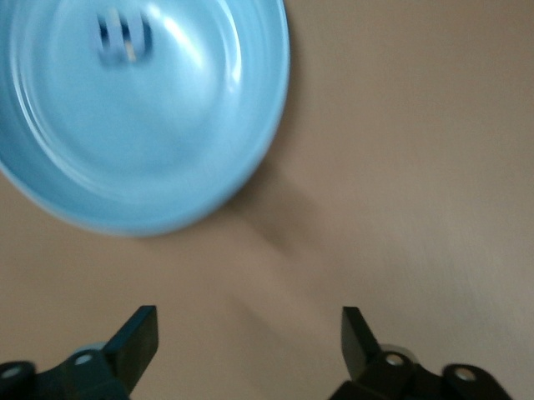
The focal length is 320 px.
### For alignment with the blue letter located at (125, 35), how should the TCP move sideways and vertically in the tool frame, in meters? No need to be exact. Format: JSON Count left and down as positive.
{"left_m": 0.08, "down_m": -0.16}

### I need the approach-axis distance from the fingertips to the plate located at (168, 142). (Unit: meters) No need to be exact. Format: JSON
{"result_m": 0.05}

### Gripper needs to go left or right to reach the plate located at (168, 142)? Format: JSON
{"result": "left"}

